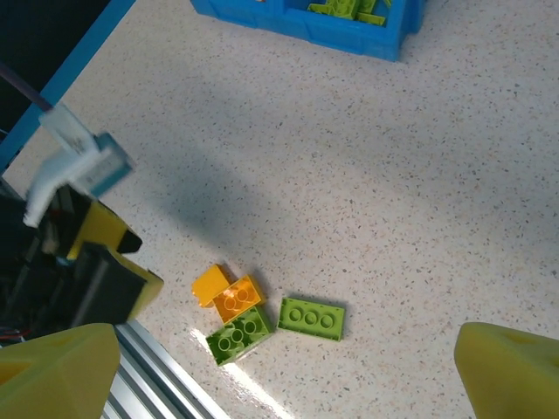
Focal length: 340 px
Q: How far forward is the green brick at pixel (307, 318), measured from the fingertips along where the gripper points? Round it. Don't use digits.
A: Nineteen centimetres.
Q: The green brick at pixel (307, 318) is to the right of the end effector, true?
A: Yes.
